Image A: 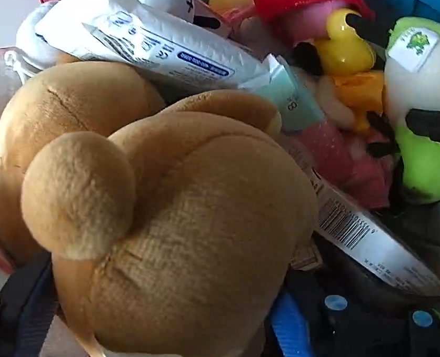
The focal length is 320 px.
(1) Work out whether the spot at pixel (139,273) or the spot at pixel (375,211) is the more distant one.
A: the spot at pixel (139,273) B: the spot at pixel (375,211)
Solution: B
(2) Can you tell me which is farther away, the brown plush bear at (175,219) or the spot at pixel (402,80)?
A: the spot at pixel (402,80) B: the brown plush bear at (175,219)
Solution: A
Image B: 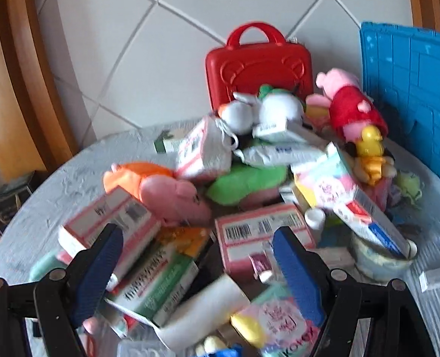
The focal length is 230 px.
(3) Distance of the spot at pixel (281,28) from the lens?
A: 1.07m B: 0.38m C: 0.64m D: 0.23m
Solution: C
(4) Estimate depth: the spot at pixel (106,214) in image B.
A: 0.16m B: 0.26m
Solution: B
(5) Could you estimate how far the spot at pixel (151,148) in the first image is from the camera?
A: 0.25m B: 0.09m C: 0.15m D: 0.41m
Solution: B
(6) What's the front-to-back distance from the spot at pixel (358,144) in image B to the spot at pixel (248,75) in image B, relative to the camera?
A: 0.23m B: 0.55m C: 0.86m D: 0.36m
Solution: A
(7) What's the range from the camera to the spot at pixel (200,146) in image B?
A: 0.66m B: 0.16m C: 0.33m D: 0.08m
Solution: C
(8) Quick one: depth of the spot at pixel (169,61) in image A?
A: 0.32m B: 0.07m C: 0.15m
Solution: C
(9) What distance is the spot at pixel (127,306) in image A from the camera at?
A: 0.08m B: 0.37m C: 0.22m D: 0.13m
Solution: A
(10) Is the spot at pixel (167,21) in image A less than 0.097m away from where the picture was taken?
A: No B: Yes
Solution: A
